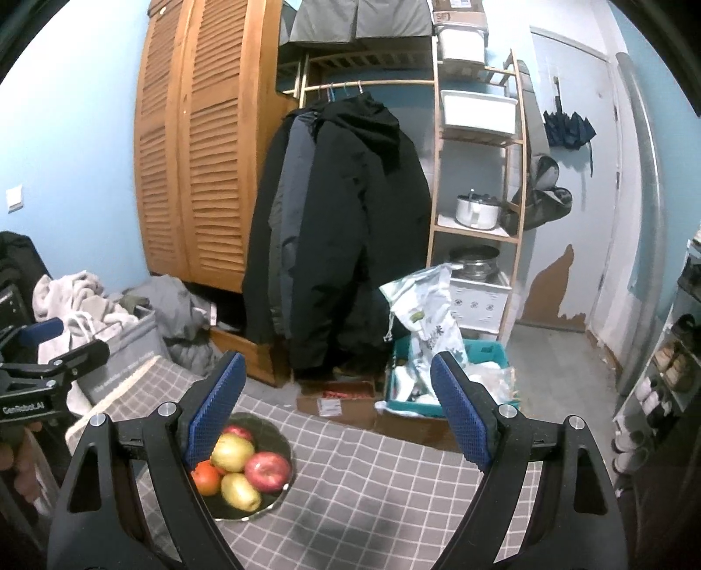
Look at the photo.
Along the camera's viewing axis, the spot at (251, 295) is 79.5 centimetres out.
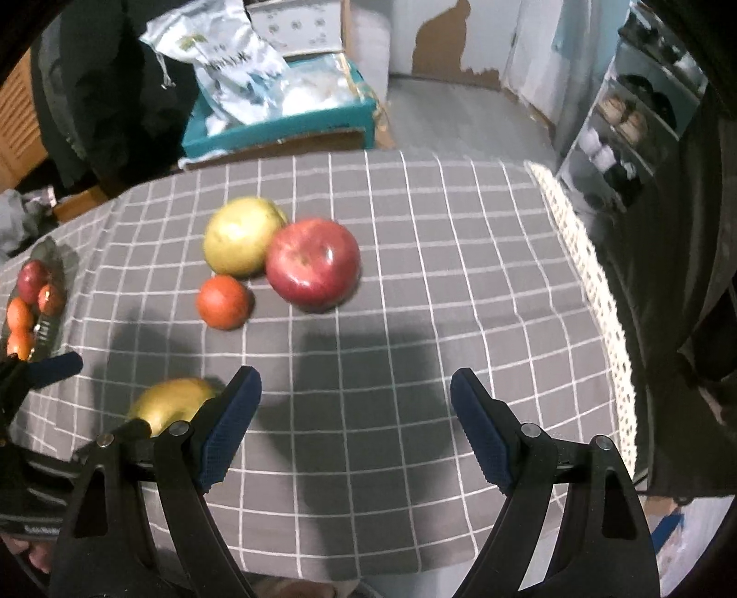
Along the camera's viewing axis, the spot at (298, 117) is 39.5 centimetres out.
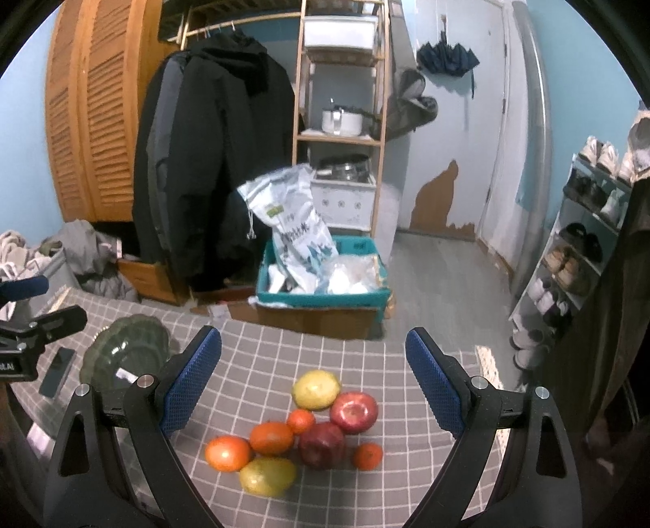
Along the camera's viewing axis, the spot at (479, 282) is 126.4 centimetres out.
